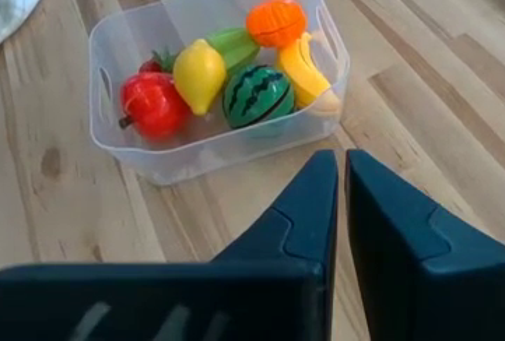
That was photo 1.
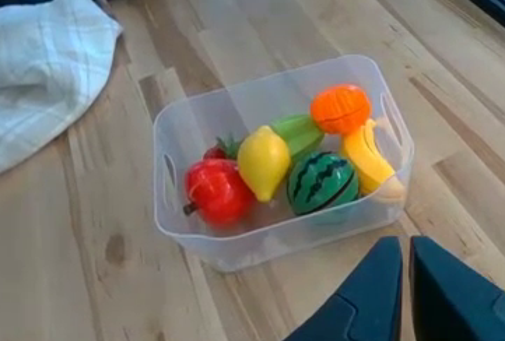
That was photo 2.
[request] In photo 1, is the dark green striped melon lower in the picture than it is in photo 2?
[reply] no
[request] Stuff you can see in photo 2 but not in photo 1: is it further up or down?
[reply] up
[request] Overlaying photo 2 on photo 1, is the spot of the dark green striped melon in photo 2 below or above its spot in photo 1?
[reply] below
